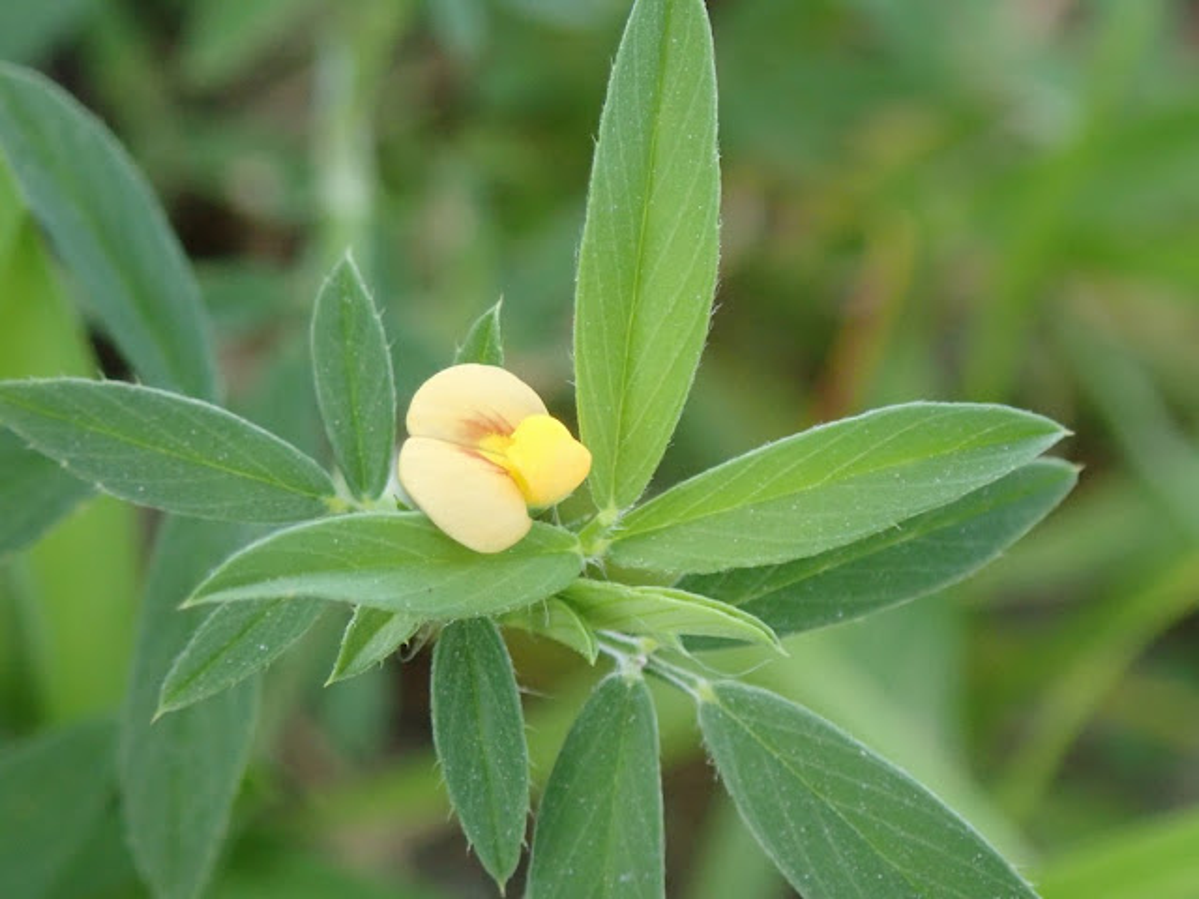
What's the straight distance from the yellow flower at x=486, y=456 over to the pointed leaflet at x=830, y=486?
1.4 cm.
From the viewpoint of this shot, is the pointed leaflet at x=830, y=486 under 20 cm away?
Yes.
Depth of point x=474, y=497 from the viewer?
8.6 cm.
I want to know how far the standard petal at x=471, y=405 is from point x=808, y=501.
1.4 cm.
